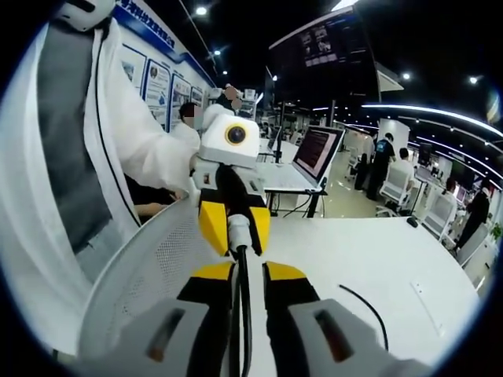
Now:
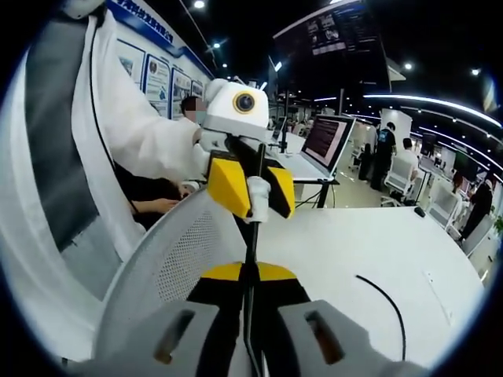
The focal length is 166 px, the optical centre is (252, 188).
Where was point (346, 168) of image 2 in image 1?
[342, 178]
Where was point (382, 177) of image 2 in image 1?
[378, 187]
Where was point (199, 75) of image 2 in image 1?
[199, 81]
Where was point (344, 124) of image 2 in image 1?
[334, 136]
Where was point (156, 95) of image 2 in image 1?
[156, 100]
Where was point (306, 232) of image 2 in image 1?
[292, 241]
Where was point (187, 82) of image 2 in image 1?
[187, 88]
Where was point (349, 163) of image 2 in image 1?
[345, 173]
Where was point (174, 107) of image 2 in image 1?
[173, 113]
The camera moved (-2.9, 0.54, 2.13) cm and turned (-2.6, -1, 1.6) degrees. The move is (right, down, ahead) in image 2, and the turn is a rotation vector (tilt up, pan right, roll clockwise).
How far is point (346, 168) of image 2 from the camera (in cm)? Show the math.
Match in image 1: (342, 178)
Lens distortion: too large to triangulate
Estimated depth ≈ 403.0 cm
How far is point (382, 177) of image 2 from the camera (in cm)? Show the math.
Match in image 1: (378, 187)
Lens distortion: too large to triangulate
Estimated depth ≈ 260.6 cm
